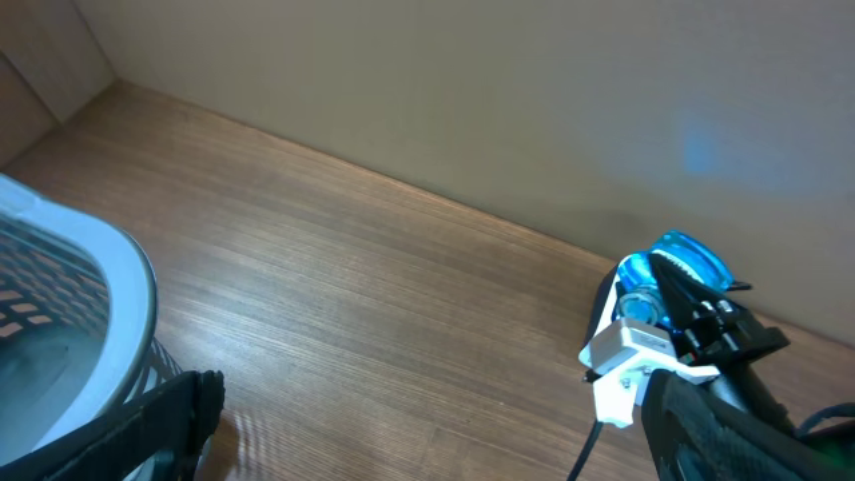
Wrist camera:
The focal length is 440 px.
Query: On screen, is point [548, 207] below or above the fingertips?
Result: Above
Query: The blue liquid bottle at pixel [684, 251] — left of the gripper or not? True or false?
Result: False
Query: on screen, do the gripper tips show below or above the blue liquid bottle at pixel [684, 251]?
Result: Below
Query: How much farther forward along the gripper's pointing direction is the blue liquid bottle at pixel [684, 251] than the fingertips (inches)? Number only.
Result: 11
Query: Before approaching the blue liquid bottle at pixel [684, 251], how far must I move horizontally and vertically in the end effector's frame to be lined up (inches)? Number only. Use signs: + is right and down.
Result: (9, 4)
